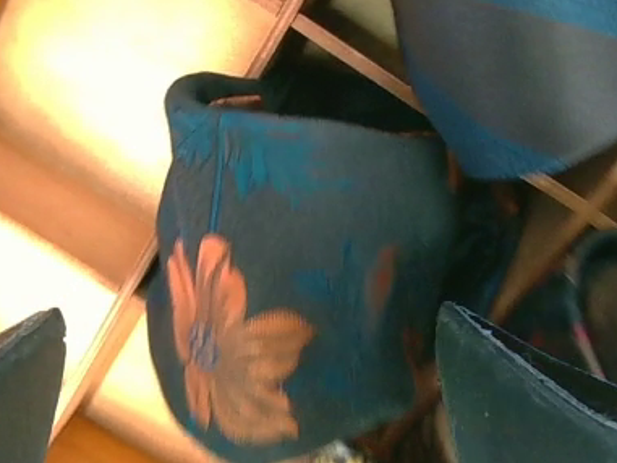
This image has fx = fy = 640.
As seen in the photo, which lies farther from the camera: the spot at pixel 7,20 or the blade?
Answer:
I can't see the blade here.
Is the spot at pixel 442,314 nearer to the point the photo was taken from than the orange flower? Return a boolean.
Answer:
False
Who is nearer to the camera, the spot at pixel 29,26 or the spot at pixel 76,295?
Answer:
The spot at pixel 29,26 is the nearer one.
